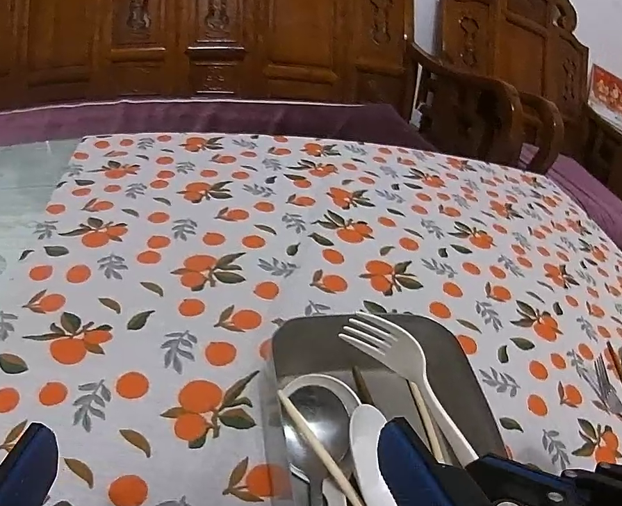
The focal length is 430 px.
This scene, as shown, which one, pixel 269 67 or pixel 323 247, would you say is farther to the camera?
pixel 269 67

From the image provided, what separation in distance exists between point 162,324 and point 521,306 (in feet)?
1.106

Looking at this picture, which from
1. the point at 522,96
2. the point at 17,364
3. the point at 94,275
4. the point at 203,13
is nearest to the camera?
the point at 17,364

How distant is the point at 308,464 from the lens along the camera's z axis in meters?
0.212

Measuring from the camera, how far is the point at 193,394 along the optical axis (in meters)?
0.249

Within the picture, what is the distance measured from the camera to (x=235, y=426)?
236 millimetres

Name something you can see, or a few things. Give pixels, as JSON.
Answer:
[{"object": "small red card", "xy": [612, 90]}]

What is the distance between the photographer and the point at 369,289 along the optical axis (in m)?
0.365

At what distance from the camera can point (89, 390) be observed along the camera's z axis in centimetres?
23.2

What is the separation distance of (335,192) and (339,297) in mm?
183

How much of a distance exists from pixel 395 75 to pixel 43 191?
43.36 inches

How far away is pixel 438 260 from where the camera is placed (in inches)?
16.67

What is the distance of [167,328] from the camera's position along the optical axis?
11.33 inches

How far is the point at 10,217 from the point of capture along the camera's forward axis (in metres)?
0.371

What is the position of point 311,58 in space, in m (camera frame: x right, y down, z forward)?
(0.023, -0.570, 1.164)

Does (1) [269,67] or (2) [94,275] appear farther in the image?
(1) [269,67]

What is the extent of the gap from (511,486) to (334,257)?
270 mm

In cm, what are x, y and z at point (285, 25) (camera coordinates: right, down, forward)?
(-4.2, -66.1, 111.7)
